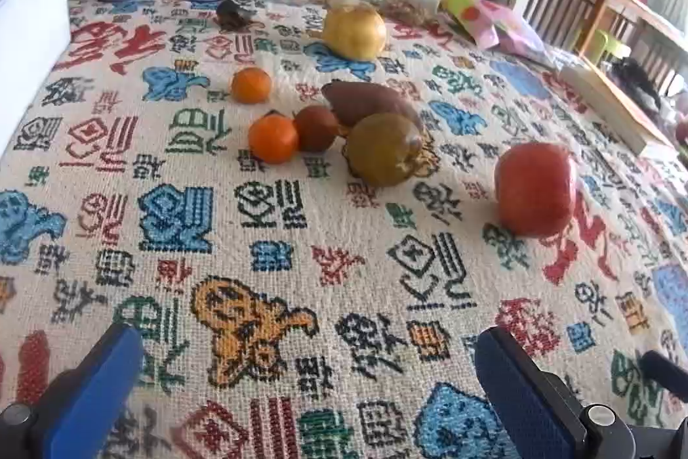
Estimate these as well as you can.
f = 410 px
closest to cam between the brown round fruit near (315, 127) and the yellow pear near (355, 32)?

the brown round fruit

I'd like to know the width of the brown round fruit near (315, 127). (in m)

approximately 0.029 m

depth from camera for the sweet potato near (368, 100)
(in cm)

approximately 28.6 cm

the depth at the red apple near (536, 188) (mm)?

approximately 225 mm

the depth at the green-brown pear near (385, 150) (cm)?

approximately 24.2 cm

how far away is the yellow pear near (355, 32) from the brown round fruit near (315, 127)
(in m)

approximately 0.161 m

